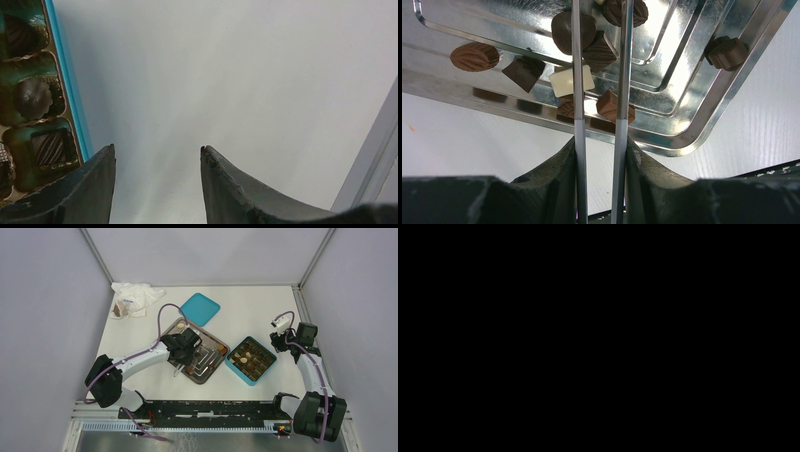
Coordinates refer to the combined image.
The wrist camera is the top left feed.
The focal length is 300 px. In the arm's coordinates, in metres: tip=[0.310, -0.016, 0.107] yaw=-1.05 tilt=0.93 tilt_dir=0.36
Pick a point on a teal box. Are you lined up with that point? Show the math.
Teal box: at (77, 110)
Spot straight below the gripper: (133, 141)
Error right in the picture ≈ -0.042 m
Error up in the picture ≈ 0.023 m
Picture right, in the arm's axes = (cos(yaw), sin(yaw)) = (cos(-1.05), sin(-1.05)) = (0.498, -0.867)
Picture up, in the arm's axes = (-sin(yaw), cos(yaw)) = (0.867, 0.498)
Move = error right × picture right + error up × picture up = -0.042 × (0.498, -0.867) + 0.023 × (0.867, 0.498) = (-0.001, 0.048) m
New position = tip + move = (0.310, -0.016) + (-0.001, 0.048) = (0.309, 0.032) m
Length of the move = √((-0.001)² + 0.048²) = 0.048 m
Lined up (within 0.02 m)? 0.048 ≥ 0.02, so no
